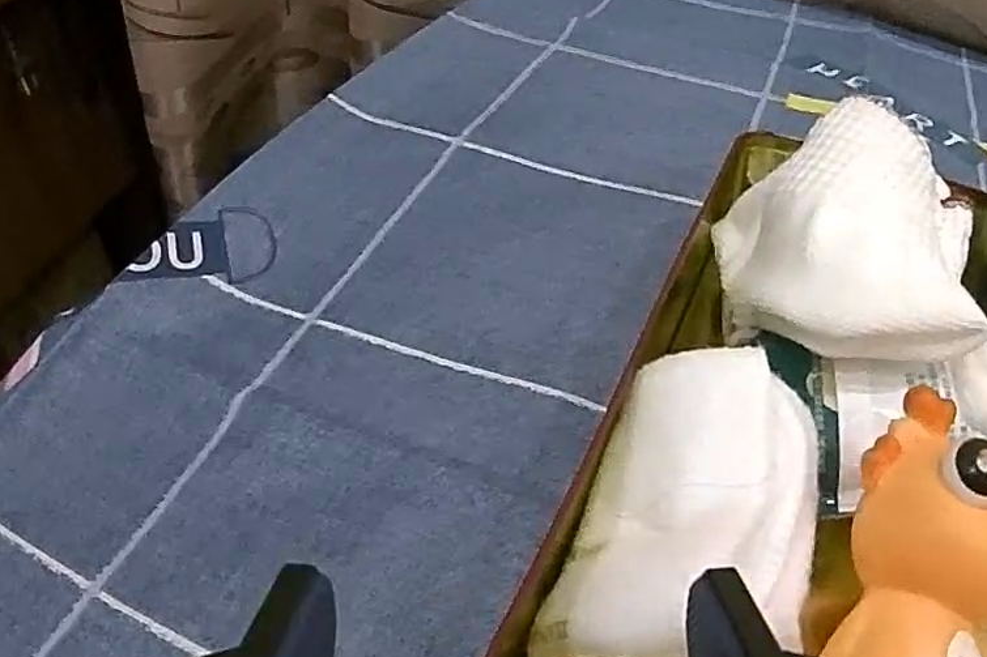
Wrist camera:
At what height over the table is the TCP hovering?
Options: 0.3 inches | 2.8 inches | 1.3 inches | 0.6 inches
2.8 inches

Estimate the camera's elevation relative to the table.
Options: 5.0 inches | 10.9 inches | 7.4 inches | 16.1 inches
7.4 inches

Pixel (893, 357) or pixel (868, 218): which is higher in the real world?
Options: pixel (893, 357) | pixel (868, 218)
pixel (868, 218)

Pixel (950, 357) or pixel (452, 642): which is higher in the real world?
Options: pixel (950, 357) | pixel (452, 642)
pixel (950, 357)

